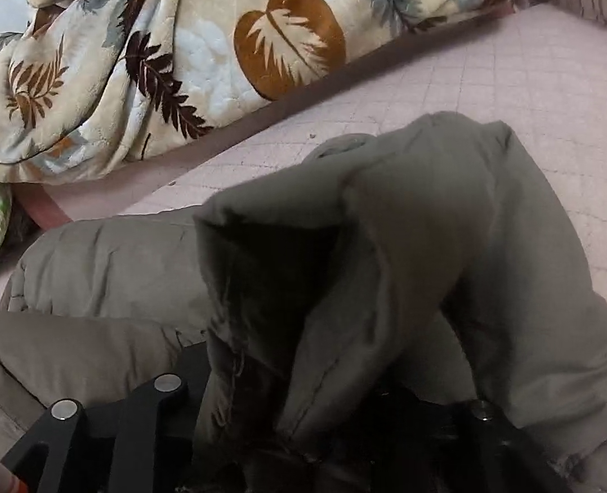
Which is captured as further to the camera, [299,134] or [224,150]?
[224,150]

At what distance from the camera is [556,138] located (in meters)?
0.202

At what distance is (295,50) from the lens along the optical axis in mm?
299

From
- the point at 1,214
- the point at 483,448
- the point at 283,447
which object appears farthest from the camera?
the point at 1,214

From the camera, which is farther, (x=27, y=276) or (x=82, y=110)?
(x=82, y=110)

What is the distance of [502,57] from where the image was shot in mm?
281

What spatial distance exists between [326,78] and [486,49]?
0.189 metres

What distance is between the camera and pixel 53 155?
0.318 meters

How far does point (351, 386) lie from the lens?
0.079 m

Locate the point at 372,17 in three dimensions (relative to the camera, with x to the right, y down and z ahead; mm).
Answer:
(70, -215, 272)

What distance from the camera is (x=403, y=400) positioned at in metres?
0.078

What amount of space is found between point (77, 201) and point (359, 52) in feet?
1.310

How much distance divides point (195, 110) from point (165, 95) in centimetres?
3.8

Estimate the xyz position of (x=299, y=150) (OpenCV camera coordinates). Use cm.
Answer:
(-0.3, -8.8, 31.1)

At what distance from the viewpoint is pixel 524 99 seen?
0.236 meters

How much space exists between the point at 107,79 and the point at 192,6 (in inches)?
4.96

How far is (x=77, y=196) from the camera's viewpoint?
1.288 ft
